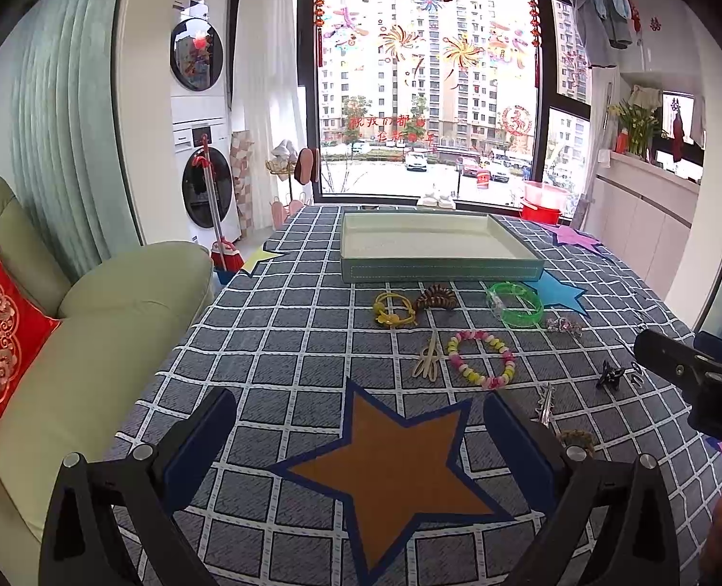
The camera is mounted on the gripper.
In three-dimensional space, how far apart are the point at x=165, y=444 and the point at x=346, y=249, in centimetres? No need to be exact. 41 centimetres
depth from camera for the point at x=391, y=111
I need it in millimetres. 1860 millimetres
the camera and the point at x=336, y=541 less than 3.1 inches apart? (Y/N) N
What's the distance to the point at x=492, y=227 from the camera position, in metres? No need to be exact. 0.52 metres
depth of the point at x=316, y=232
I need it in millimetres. 527 millimetres
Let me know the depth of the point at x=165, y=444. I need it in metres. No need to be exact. 0.06 metres
